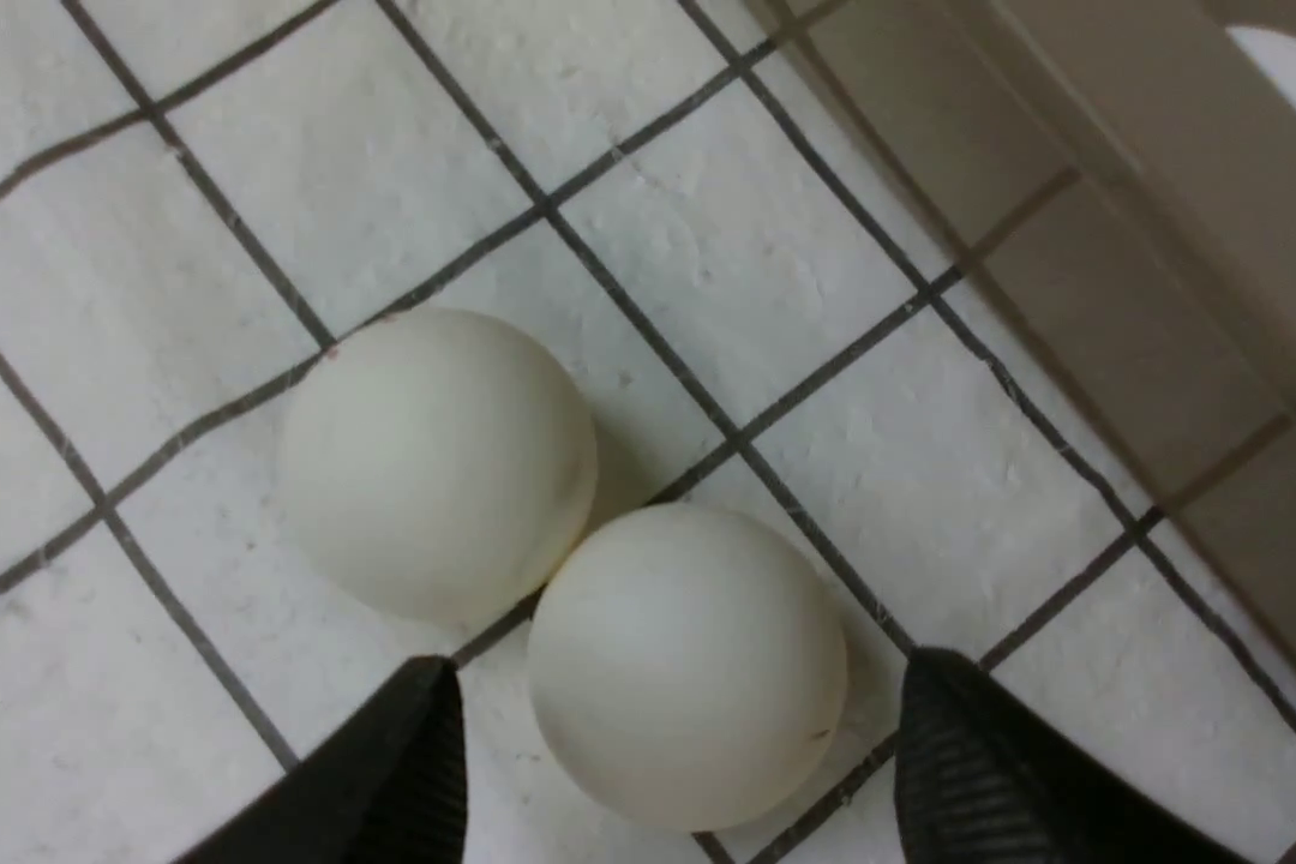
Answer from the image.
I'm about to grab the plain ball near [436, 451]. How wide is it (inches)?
1.5 inches
